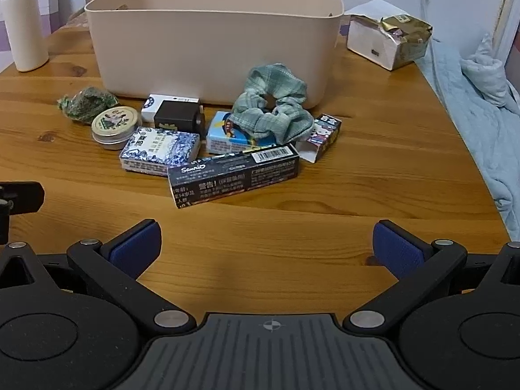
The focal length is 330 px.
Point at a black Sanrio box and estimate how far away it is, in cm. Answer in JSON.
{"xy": [235, 177], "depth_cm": 26.7}
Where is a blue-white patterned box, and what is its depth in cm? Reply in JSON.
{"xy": [161, 151], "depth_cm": 27.7}
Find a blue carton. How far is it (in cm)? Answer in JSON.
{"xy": [226, 137], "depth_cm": 29.9}
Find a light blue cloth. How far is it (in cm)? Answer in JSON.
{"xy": [483, 117], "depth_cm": 55.2}
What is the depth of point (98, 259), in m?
0.077
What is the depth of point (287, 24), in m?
0.296
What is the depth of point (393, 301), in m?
0.063
